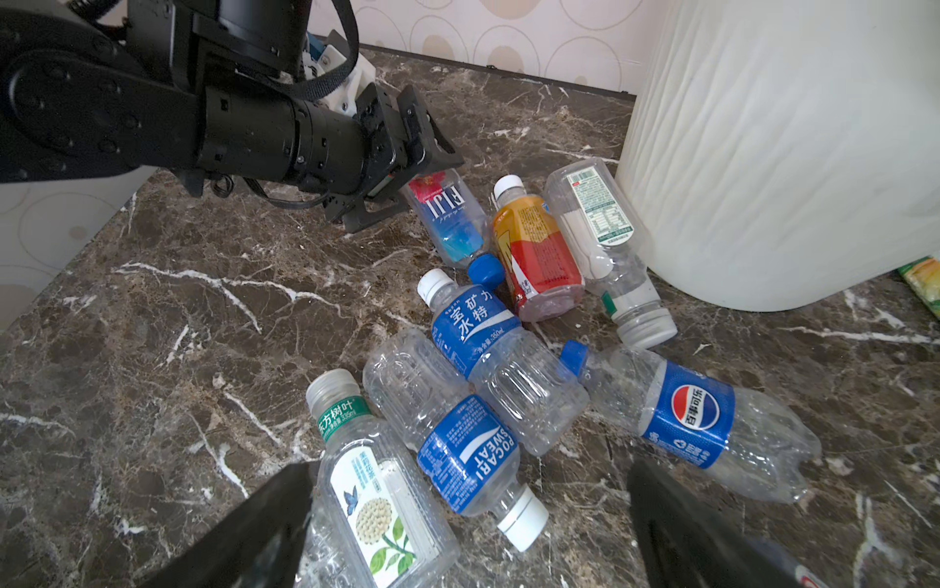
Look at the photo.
I'm teleoperating. How do I nudge the gripper in its own frame to get to the green-capped bottle @ column 377, row 488? Use cm. No need to be exact.
Answer: 6 centimeters to the left, 12 centimeters down and 8 centimeters forward
how far is the orange-red bottle @ column 539, row 250 in front of gripper along the direction its pointing
Use cm. No need to be exact.
Answer: about 19 centimeters
To center the bin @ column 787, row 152 on the gripper's axis, what sideways and vertical motion is required? Use cm. No need to be exact.
Answer: 16 centimeters to the right and 7 centimeters up
Say whether the arm needs to shift left or right to align with the orange-red bottle @ column 539, row 250.
Answer: right
After a 4.8 centimeters push forward along its pointing axis, is the end effector still shy of the Pocari Sweat bottle @ column 468, row 452?
Answer: yep
